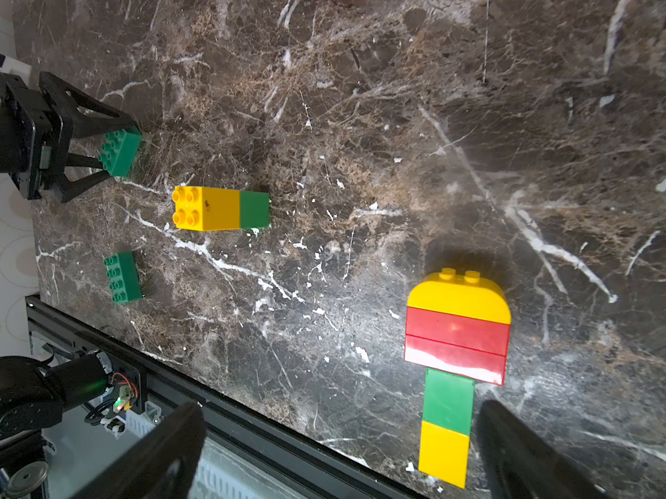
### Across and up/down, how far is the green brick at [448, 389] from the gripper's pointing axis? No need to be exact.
3 inches right, then 3 inches down

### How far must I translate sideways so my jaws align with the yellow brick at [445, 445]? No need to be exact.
3 inches right

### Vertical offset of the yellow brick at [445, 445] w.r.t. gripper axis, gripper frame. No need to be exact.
5 inches down

